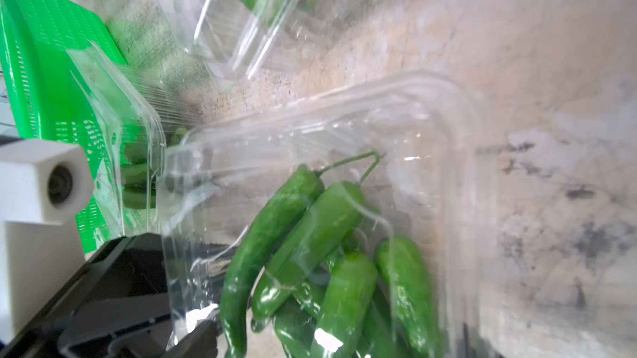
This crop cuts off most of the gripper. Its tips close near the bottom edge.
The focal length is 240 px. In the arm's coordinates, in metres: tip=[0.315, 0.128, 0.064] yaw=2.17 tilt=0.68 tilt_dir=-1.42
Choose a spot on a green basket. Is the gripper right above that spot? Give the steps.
Green basket: at (55, 109)
Where the gripper would land: (387, 279)
Offset right in the image ≈ -0.312 m
Offset up in the image ≈ 0.105 m
Image right, in the arm's axes = (cos(yaw), sin(yaw)) = (cos(2.17), sin(2.17)) = (-0.564, 0.826)
Image up, in the arm's axes = (-sin(yaw), cos(yaw)) = (-0.826, -0.564)
Move = offset right × image right + offset up × image up = -0.312 × (-0.564, 0.826) + 0.105 × (-0.826, -0.564) = (0.089, -0.317) m
Target = tip + move = (0.315, 0.128) + (0.089, -0.317) = (0.404, -0.189) m
Length of the move = √(0.089² + (-0.317)²) = 0.329 m
Lined up (within 0.02 m)? 0.329 ≥ 0.02, so no
